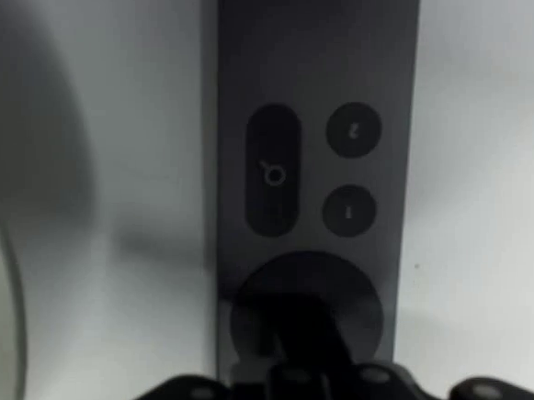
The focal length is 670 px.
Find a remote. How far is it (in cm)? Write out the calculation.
Pixel: (320, 41)
Opposite edges: (213, 155), (408, 164)
Size in pixels = sqrt((408 - 213)**2 + (164 - 155)**2) = 195 px
Physical size ~ 4.8 cm
Distance = focal length * physical size / size in pixels = 670 * 4.8 / 195 = 16.5 cm
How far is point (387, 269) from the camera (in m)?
0.175
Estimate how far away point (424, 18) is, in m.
0.161
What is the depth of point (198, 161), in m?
0.173
